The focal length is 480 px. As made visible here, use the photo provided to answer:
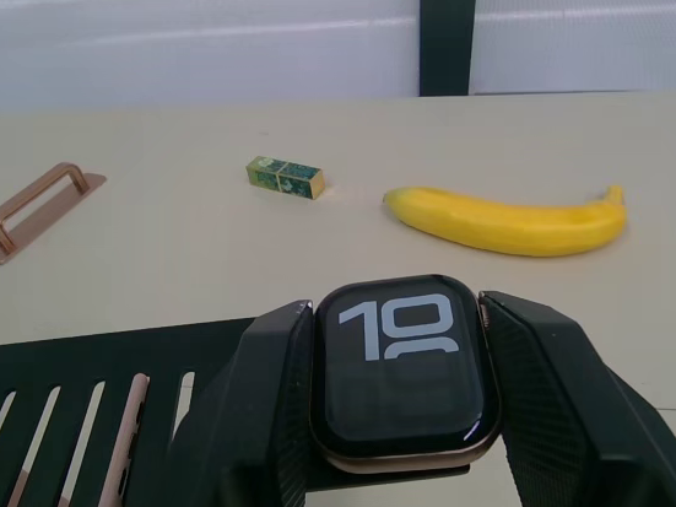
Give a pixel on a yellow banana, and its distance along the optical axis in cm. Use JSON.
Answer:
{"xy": [506, 220], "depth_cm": 33.7}

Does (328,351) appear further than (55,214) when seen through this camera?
No

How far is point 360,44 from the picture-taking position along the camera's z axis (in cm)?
66.3

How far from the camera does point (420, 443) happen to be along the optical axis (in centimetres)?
7.9

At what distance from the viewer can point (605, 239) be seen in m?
0.339

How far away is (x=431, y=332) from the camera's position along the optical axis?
0.092 metres

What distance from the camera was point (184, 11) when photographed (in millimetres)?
660

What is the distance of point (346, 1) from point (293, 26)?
0.078m

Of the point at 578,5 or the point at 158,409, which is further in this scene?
the point at 578,5

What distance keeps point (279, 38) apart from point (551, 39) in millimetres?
357

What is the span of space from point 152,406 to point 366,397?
0.047 m

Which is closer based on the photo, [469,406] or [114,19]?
[469,406]

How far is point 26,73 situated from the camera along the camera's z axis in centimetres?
74.2

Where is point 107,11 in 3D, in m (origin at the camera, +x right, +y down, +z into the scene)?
(-0.316, -0.331, 0.672)

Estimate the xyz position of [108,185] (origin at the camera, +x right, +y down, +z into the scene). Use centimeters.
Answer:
(-22.6, -6.6, 48.2)

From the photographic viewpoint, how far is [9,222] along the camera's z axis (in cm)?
44.3

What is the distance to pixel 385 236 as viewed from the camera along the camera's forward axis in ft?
1.261

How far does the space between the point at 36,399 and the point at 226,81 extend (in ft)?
2.225
